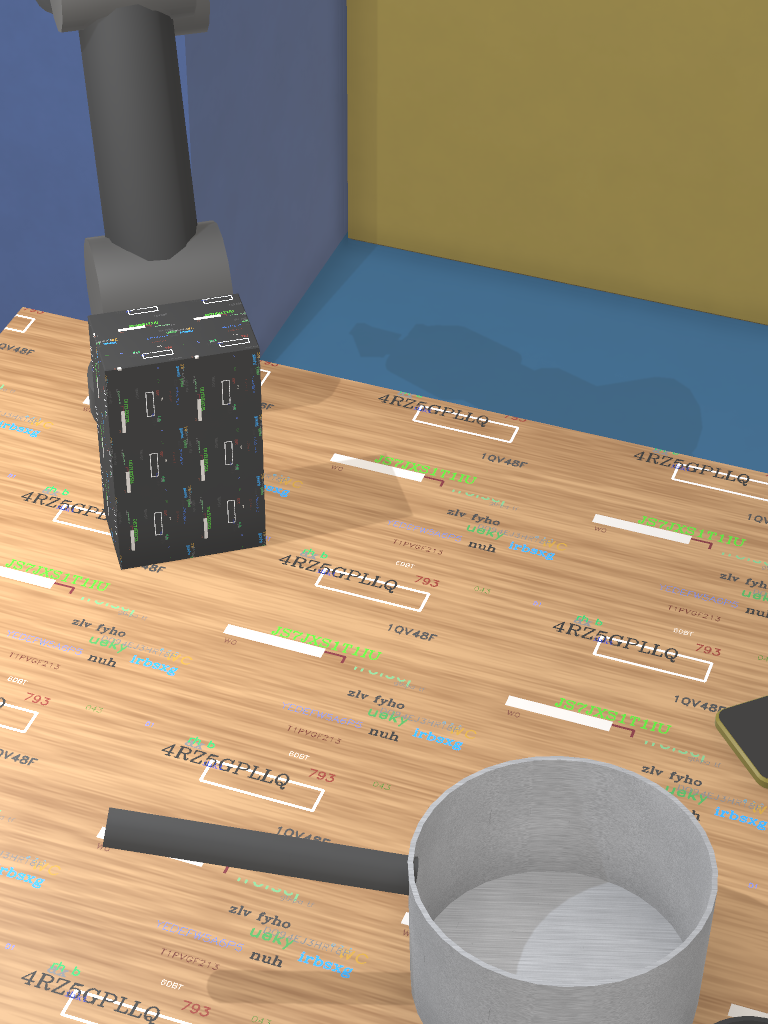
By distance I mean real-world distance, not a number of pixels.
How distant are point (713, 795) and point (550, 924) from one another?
5.98 inches

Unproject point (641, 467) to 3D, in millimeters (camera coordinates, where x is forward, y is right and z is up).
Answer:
(1804, 185, 32)

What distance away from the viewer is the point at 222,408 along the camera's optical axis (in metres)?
1.65

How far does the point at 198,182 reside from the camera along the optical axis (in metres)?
2.64

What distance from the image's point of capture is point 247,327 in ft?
5.39

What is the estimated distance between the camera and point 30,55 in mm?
2600

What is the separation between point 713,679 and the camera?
163.3cm

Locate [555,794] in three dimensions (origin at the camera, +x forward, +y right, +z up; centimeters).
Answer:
(145.9, 10.0, -16.4)

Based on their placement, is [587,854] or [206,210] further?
[206,210]

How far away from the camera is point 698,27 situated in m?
2.81

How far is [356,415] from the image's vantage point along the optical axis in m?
1.85

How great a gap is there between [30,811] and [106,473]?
0.874 ft

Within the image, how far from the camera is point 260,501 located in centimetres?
170.8

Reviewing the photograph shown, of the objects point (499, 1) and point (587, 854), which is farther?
point (499, 1)

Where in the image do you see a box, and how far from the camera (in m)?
(179, 429), 1.652 m

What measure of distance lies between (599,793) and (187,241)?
0.54m

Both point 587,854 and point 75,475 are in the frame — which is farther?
point 75,475

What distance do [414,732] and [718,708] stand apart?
196 mm
